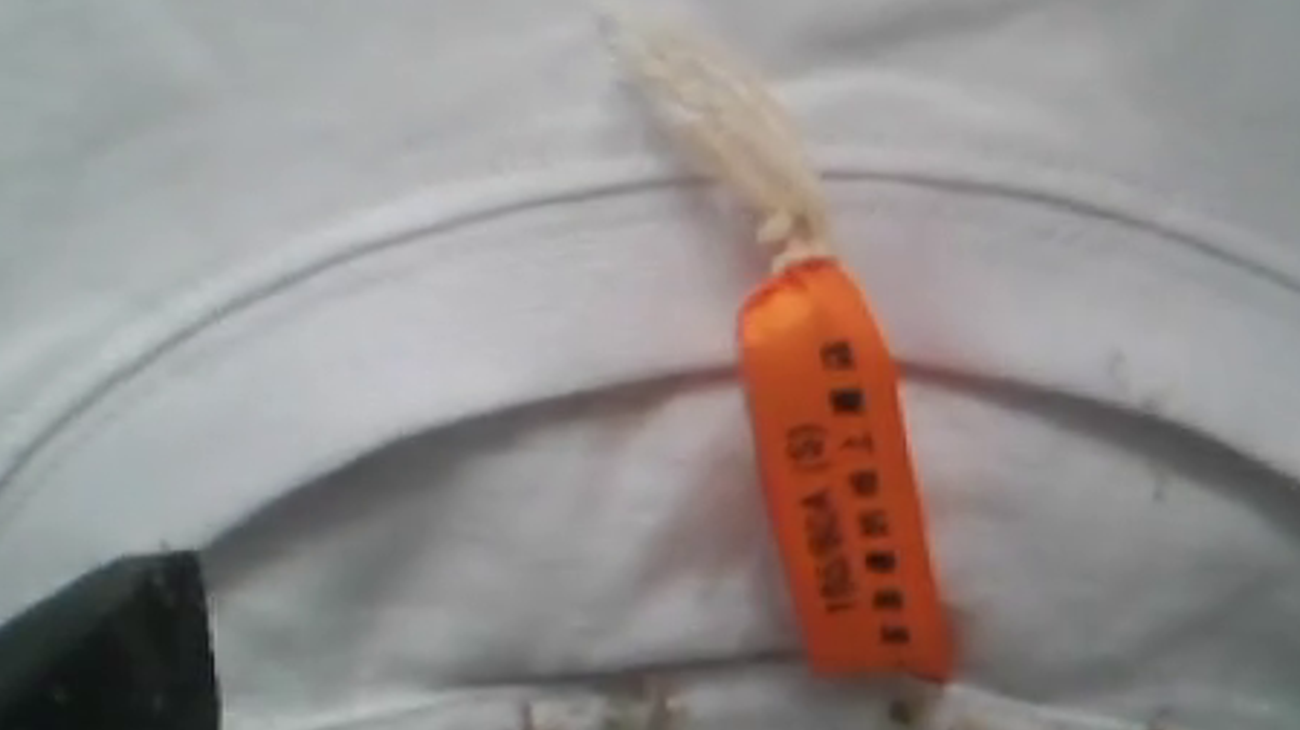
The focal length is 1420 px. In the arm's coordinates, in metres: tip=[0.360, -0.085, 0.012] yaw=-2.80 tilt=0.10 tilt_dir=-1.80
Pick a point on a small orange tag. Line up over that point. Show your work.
Small orange tag: pixel (841, 488)
Going straight down, the gripper lands at: (777, 575)
Gap right in the picture ~ 0.006 m
Gap up in the picture ~ 0.010 m
Picture right, in the arm's axes = (cos(yaw), sin(yaw)) = (cos(-2.80), sin(-2.80)) = (-0.942, -0.335)
Picture up, in the arm's axes = (-sin(yaw), cos(yaw)) = (0.335, -0.942)
Move = gap right * picture right + gap up * picture up = 0.006 * (-0.942, -0.335) + 0.010 * (0.335, -0.942) = (-0.002, -0.011) m
Target = tip + move = (0.360, -0.085) + (-0.002, -0.011) = (0.358, -0.096) m
Length of the move = sqrt((-0.002)**2 + (-0.011)**2) = 0.011 m
Already lined up (within 0.02 m)? 0.011 < 0.02, so yes
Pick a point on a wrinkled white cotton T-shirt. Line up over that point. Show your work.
Wrinkled white cotton T-shirt: pixel (1214, 7)
Going straight down, the gripper lands at: (777, 575)
Gap right in the picture ~ 0.042 m
Gap up in the picture ~ 0.051 m
Picture right, in the arm's axes = (cos(yaw), sin(yaw)) = (cos(-2.80), sin(-2.80)) = (-0.942, -0.335)
Picture up, in the arm's axes = (-sin(yaw), cos(yaw)) = (0.335, -0.942)
Move = gap right * picture right + gap up * picture up = 0.042 * (-0.942, -0.335) + 0.051 * (0.335, -0.942) = (-0.022, -0.062) m
Target = tip + move = (0.360, -0.085) + (-0.022, -0.062) = (0.338, -0.147) m
Length of the move = sqrt((-0.022)**2 + (-0.062)**2) = 0.066 m
Already lined up (within 0.02 m)? 0.066 >= 0.02, so no
